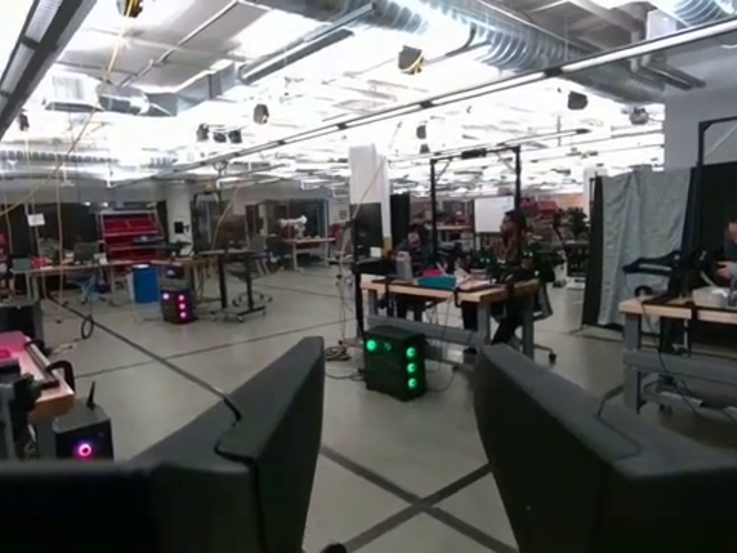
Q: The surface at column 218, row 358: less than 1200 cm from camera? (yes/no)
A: Yes
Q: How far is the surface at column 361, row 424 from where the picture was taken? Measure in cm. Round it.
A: 344 cm
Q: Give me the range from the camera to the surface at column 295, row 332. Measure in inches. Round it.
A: 232 in
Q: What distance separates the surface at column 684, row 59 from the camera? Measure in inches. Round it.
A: 201 in
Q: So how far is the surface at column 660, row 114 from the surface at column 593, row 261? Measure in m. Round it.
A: 1.84 m
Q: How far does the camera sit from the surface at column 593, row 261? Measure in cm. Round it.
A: 560 cm
